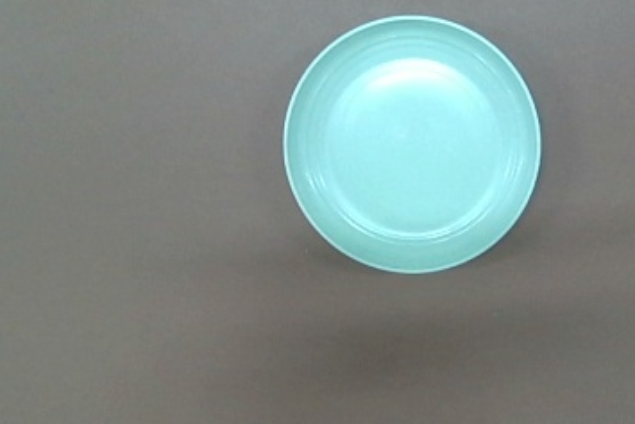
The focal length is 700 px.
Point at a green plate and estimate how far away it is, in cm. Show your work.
Position in the image: (412, 140)
Edges: (412, 16), (412, 272)
Apparent span = 272 - 16 = 256 px
Real span ≈ 19.6 cm
Distance = focal length · real span / apparent span = 700 · 19.6 / 256 = 53.6 cm
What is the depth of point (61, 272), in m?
0.585
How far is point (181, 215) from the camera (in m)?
0.572
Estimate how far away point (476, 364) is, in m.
0.590
